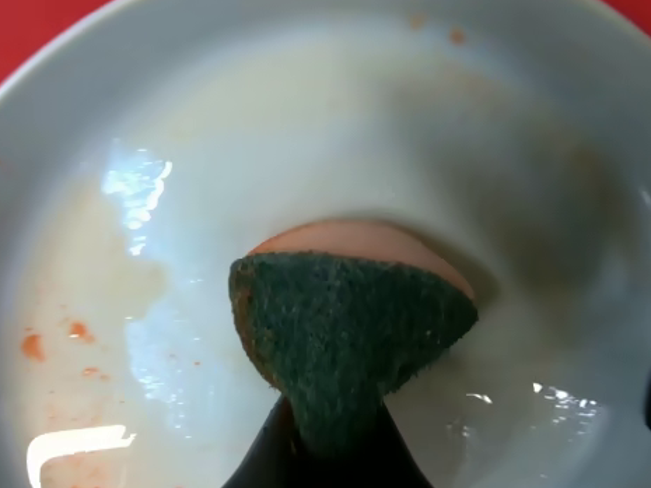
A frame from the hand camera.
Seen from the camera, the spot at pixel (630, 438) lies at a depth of 11.5 centimetres.
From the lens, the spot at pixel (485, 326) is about 11.1 centimetres away.
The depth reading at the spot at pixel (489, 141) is 10.3 centimetres.
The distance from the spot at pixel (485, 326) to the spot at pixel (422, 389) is 2.2 centimetres.
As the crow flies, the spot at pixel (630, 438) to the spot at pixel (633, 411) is 0.7 centimetres.
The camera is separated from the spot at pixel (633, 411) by 11.5 centimetres.
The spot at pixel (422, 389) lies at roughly 11.2 centimetres from the camera.
